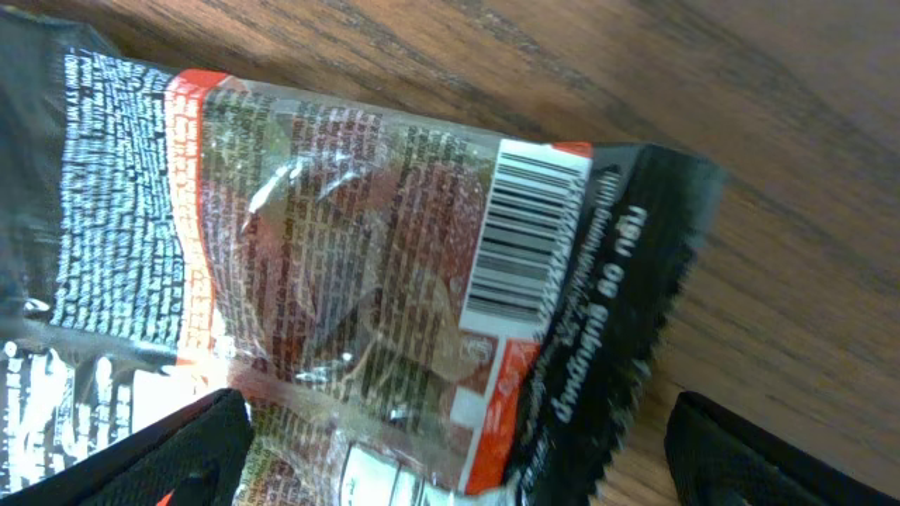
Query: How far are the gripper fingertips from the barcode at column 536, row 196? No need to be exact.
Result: That's about 5 centimetres.
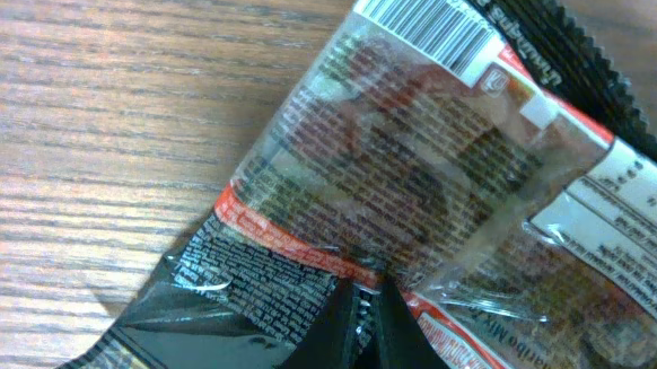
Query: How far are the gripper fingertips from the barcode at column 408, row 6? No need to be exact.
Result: That's about 7 centimetres.
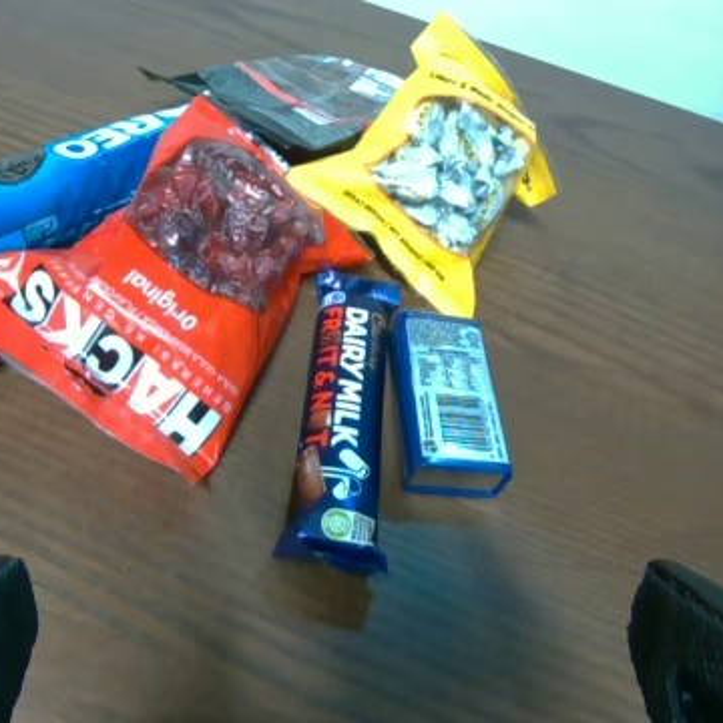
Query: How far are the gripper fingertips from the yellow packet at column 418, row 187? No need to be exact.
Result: That's about 25 centimetres.
